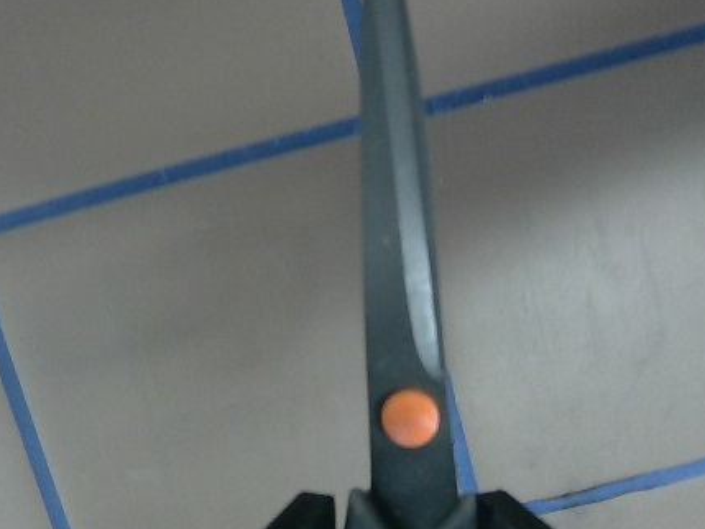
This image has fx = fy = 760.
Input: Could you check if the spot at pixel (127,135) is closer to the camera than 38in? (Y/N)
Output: Y.
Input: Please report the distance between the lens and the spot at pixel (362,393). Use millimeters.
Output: 430mm or so.
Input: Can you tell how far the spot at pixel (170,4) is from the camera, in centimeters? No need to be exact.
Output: 41cm.
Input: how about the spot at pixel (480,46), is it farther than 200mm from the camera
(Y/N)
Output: Y.
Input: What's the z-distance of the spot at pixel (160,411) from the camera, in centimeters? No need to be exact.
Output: Its depth is about 43cm.
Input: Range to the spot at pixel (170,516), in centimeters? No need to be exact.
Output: Close to 43cm.
